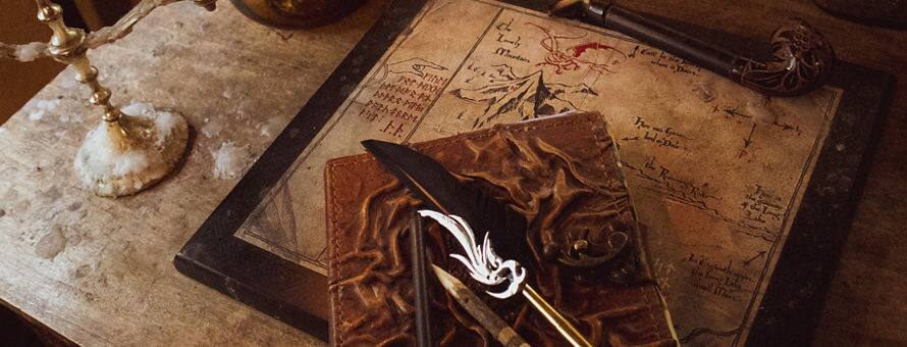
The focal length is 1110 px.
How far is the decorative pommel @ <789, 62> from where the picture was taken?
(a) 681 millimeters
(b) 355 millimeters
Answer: (a) 681 millimeters
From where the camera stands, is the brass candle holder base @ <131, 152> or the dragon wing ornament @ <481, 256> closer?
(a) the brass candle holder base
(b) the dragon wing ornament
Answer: (b) the dragon wing ornament
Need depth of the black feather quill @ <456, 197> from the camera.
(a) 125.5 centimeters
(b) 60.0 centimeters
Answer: (b) 60.0 centimeters
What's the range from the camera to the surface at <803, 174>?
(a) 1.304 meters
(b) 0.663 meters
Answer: (b) 0.663 meters
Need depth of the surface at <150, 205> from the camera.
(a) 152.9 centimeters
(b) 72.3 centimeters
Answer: (b) 72.3 centimeters
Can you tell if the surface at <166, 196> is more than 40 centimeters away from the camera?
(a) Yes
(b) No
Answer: (a) Yes
